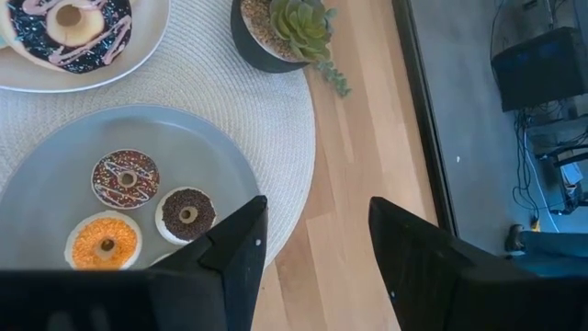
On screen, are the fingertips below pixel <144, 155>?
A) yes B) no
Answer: A)
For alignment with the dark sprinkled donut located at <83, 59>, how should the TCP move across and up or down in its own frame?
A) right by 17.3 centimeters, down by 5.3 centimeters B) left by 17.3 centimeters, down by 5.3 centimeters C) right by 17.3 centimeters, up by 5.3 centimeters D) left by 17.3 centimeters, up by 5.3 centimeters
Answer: D)
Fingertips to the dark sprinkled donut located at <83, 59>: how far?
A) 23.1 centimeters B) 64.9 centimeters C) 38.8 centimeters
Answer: A)
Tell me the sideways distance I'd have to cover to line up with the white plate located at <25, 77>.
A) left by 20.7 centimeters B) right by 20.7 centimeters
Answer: A)
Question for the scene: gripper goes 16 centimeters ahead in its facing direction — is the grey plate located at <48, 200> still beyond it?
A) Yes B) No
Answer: B)
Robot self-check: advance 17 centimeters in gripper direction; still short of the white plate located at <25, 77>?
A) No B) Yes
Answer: A)
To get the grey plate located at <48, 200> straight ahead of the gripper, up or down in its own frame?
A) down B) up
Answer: A)
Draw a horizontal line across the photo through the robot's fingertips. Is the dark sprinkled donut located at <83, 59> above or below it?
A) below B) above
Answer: B)
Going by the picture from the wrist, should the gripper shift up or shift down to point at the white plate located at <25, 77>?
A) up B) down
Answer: A)
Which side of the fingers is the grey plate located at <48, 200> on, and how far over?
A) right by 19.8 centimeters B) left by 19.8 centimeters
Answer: B)
